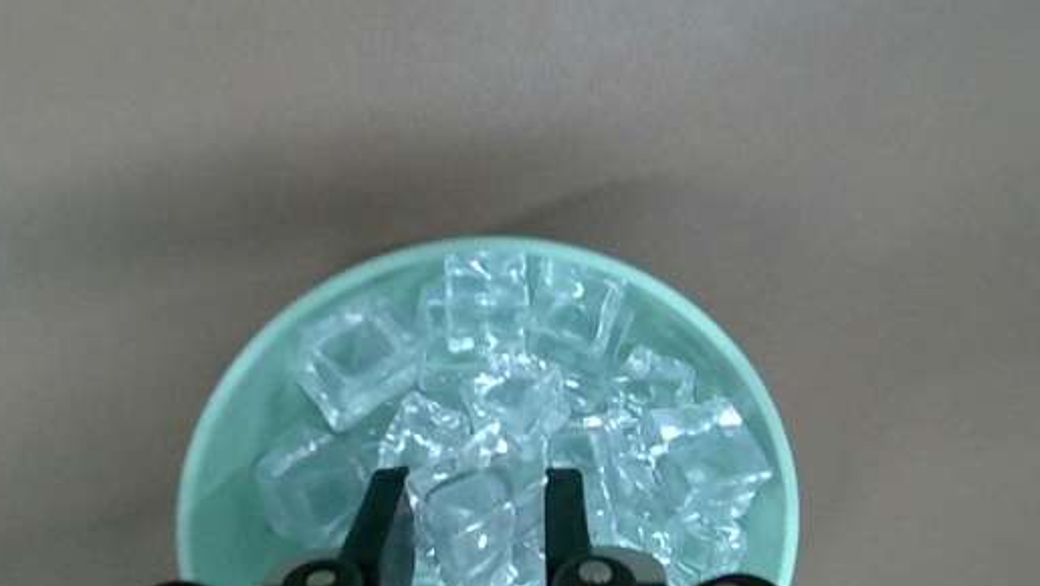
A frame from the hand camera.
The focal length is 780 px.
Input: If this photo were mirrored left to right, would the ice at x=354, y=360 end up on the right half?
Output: Yes.
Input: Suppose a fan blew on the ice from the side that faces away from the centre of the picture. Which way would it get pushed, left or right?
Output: Right.
